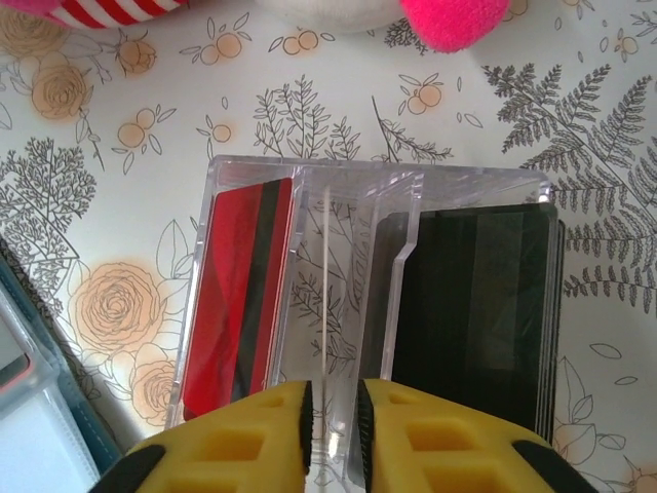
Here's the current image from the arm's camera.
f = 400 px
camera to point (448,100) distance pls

around 17.7 centimeters

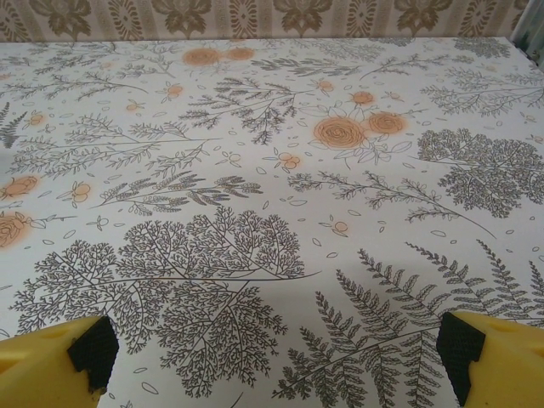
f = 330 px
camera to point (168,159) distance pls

around 24.4 centimeters

